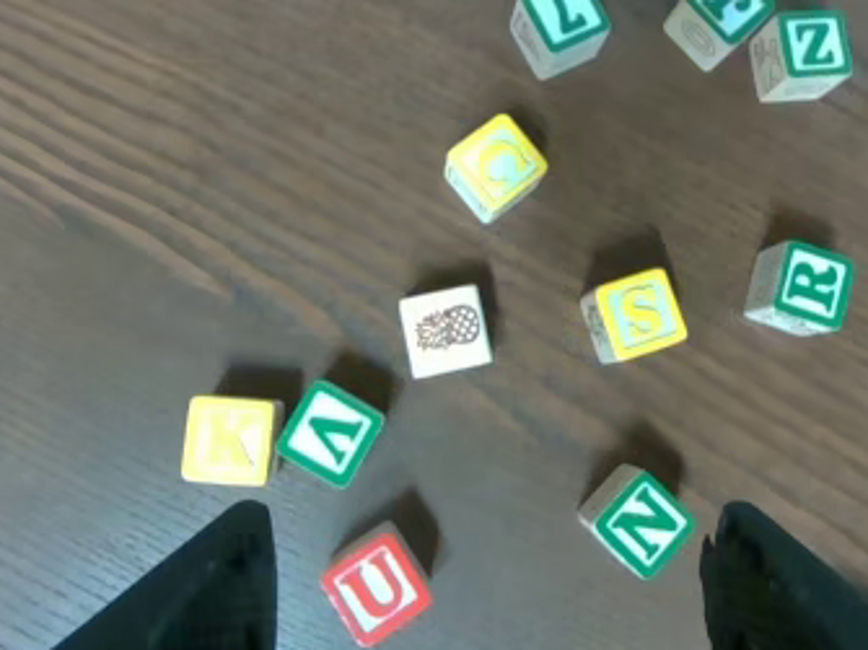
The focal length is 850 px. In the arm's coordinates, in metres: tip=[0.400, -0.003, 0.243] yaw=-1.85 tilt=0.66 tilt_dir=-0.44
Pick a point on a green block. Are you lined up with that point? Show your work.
Green block: pixel (332, 431)
Spot straight below the gripper: (406, 455)
Gap right in the picture ~ -0.029 m
Gap up in the picture ~ 0.009 m
Picture right, in the arm's axes = (cos(yaw), sin(yaw)) = (cos(-1.85), sin(-1.85)) = (-0.276, -0.961)
Picture up, in the arm's axes = (-sin(yaw), cos(yaw)) = (0.961, -0.276)
Move = gap right * picture right + gap up * picture up = -0.029 * (-0.276, -0.961) + 0.009 * (0.961, -0.276) = (0.017, 0.025) m
Goal = tip + move = (0.400, -0.003) + (0.017, 0.025) = (0.417, 0.022) m
Distance to move = sqrt(0.017**2 + 0.025**2) = 0.030 m
Lined up (within 0.02 m)? 0.030 >= 0.02, so no
